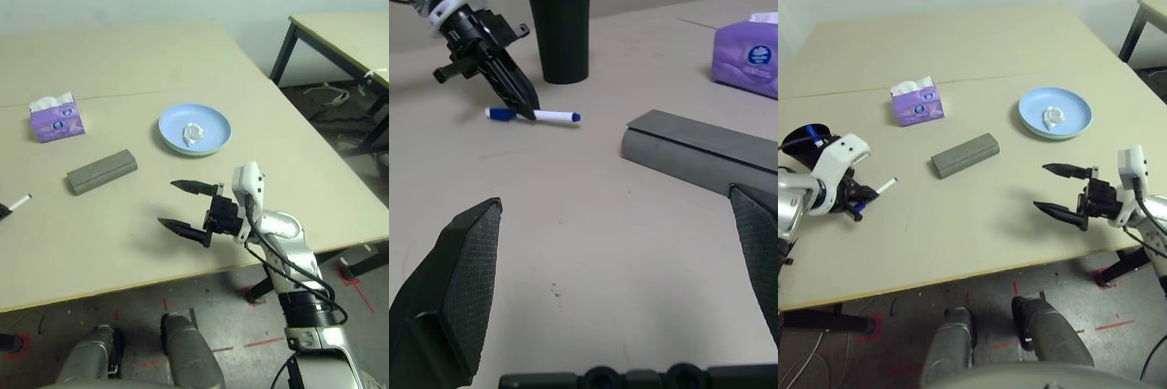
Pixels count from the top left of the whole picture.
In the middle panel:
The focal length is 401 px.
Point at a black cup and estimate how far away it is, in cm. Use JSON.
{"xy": [560, 28], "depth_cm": 47.0}
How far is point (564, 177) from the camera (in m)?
0.33
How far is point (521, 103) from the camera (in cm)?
40.4
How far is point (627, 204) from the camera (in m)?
0.30
